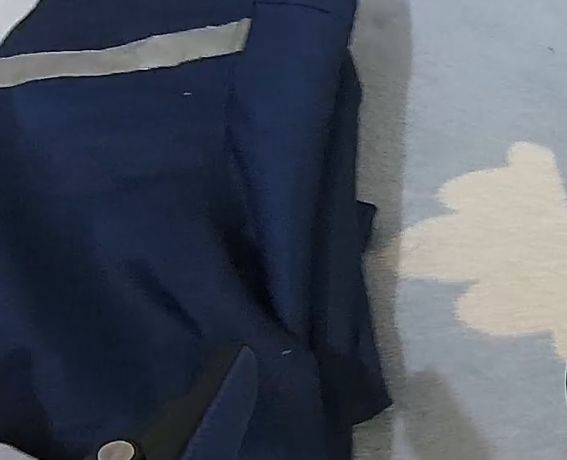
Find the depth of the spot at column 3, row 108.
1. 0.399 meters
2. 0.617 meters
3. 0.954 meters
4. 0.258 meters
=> 4
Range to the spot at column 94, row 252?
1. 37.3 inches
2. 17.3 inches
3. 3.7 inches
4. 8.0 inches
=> 4
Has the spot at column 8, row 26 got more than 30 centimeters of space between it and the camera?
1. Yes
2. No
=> 1
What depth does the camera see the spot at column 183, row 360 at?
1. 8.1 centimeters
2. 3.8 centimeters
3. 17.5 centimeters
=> 3
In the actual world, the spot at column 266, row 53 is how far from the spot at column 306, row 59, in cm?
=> 2.1 centimeters
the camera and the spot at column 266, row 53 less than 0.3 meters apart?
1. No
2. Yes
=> 2
